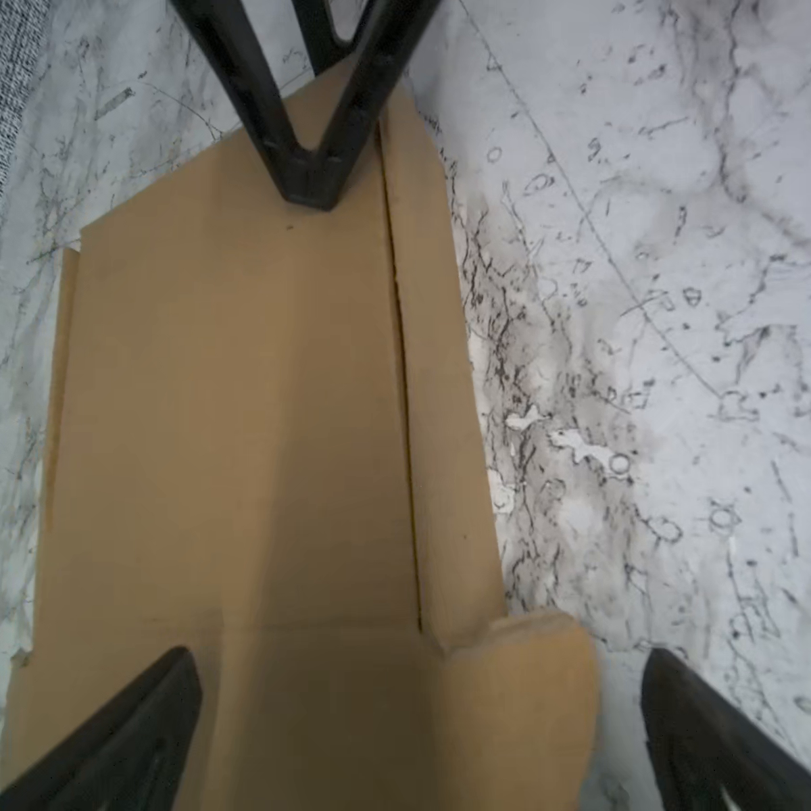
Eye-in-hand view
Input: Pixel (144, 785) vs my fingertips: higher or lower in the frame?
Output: In the frame, pixel (144, 785) appears lower than the fingertips.
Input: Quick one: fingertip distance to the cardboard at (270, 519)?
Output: Something like 5.1 cm.
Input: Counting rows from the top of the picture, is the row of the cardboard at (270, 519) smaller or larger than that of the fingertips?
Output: The row number is smaller for the cardboard at (270, 519).
